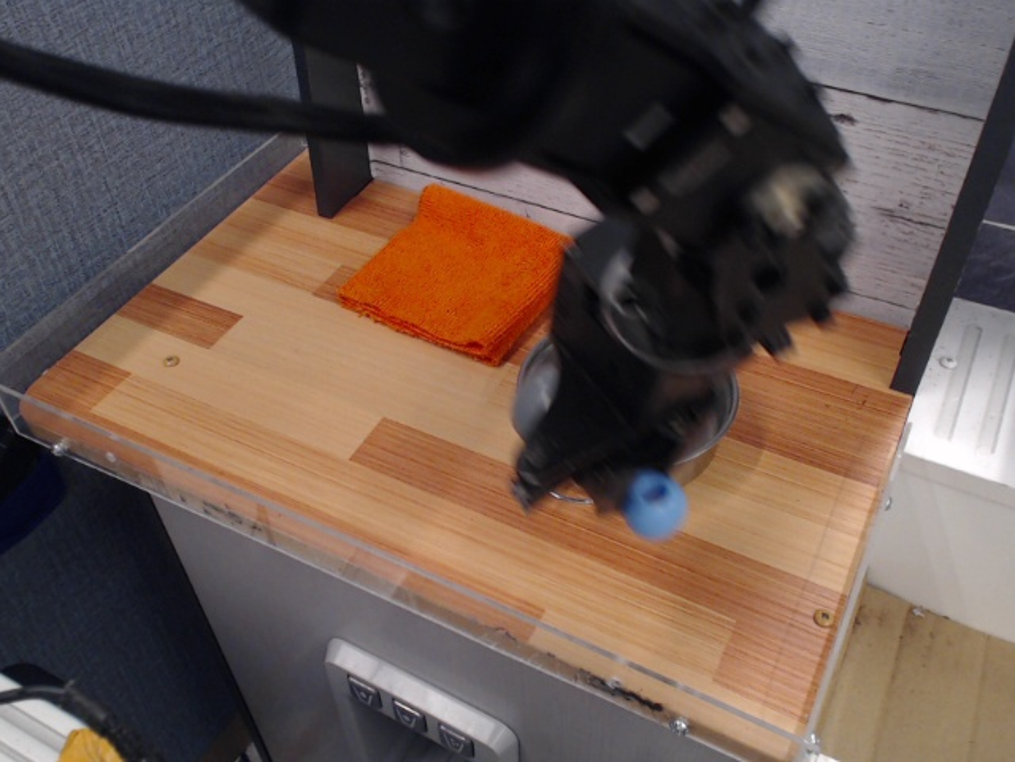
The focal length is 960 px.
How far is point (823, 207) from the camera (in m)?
0.20
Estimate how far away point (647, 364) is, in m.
0.26
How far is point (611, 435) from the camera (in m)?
0.29
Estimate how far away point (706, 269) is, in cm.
22.7
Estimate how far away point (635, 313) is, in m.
0.26
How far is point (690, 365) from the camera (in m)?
0.25
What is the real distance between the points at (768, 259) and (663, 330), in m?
0.05
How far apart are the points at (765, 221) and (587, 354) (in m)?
0.11
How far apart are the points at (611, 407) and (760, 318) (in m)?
0.07
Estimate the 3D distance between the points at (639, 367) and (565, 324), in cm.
3.5
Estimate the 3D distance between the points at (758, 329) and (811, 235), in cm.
3.8
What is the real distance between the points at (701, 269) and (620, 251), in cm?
4.8
